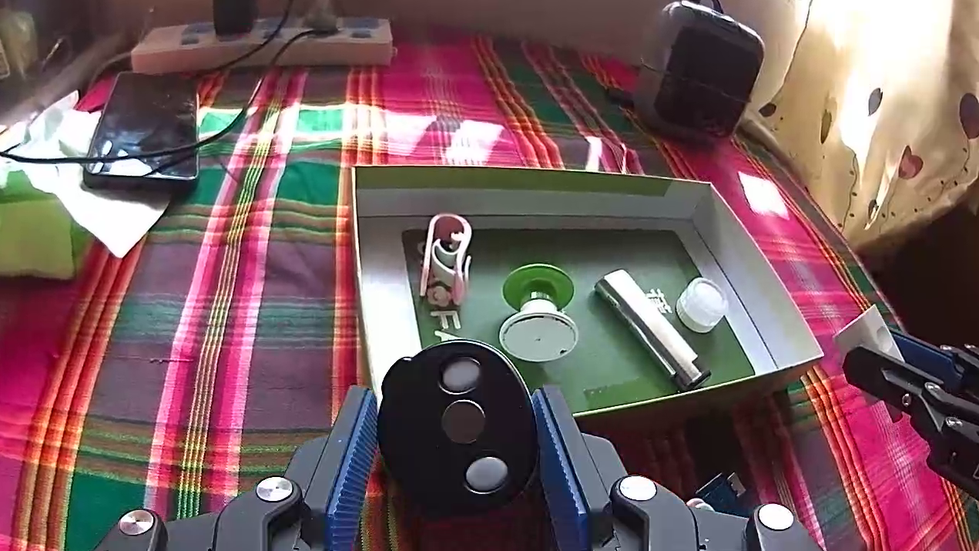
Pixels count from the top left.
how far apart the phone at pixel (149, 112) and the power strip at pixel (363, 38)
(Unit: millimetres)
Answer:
206 millimetres
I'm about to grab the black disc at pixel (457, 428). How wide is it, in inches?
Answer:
1.5 inches
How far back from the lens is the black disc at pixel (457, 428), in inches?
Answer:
4.4 inches
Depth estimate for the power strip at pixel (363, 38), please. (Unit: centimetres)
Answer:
39.3 centimetres
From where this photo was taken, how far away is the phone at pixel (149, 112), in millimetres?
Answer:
275 millimetres
